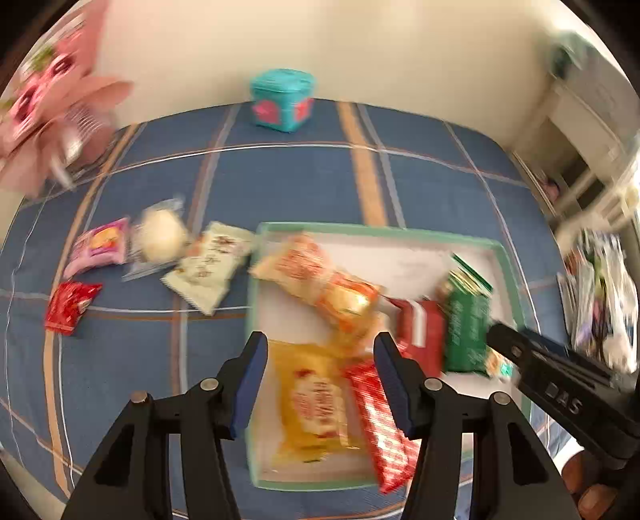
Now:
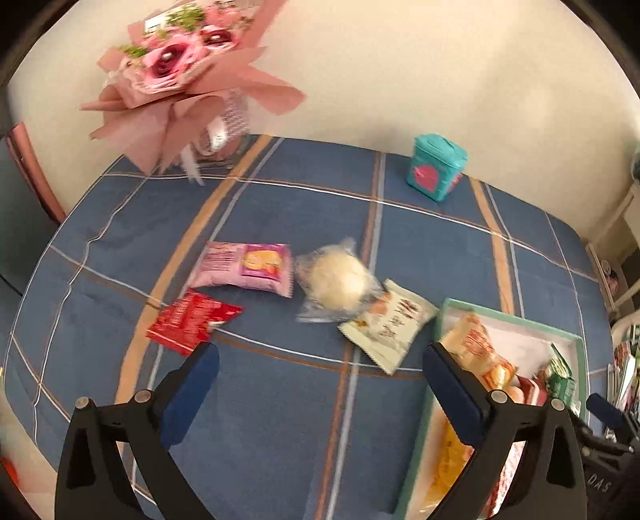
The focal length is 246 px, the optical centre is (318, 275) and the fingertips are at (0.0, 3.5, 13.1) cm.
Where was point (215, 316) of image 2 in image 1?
[81, 296]
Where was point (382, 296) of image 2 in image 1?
[198, 238]
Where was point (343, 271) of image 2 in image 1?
[151, 224]
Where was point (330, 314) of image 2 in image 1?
[149, 267]
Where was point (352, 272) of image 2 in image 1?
[160, 223]
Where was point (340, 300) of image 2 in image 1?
[150, 251]
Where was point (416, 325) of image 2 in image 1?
[234, 260]
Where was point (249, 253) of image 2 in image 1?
[94, 235]
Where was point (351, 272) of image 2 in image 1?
[158, 223]
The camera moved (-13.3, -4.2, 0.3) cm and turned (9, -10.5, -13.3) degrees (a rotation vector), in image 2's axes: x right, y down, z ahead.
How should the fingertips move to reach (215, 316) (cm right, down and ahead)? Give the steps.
In image 1: (81, 296)
Lens distortion: too large to triangulate
Depth ~ 21.5 cm
Right of the camera ~ -9.7 cm
Down from the camera ~ 3.9 cm
From the fingertips = (right, down, depth) - fingertips = (-9.7, 3.9, 21.5) - (0.0, 3.5, 13.1) = (-9.7, 0.4, 8.4) cm
Is that point where the fingertips would close? no
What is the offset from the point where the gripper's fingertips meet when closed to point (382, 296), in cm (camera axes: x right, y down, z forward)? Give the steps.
In image 1: (198, 238)
Lens distortion: too large to triangulate
Depth ~ 23.6 cm
Right of the camera ~ 6.3 cm
Down from the camera ~ 2.1 cm
From the fingertips = (right, down, depth) - fingertips = (6.3, 2.1, 23.6) - (0.0, 3.5, 13.1) = (6.3, -1.4, 10.5) cm
Is that point where the fingertips would close? no
